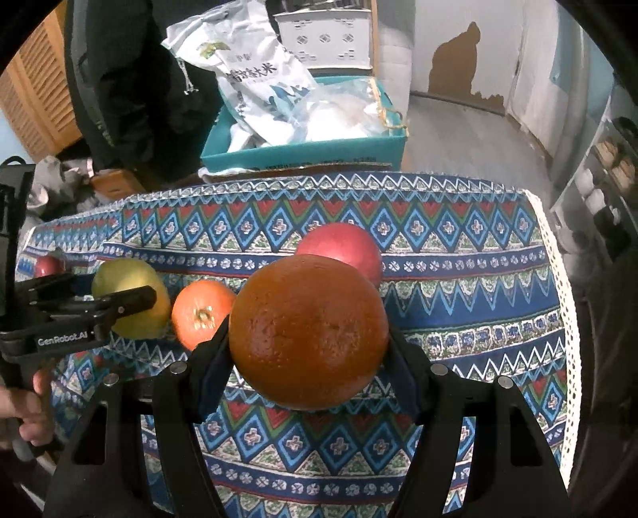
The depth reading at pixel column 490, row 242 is 21.6 centimetres.
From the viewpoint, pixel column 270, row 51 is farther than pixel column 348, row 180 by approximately 11.4 centimetres.
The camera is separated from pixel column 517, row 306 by 17.8 centimetres.
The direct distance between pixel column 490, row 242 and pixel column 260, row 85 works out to 43.4 centimetres.
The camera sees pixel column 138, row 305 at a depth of 14.8 centimetres.
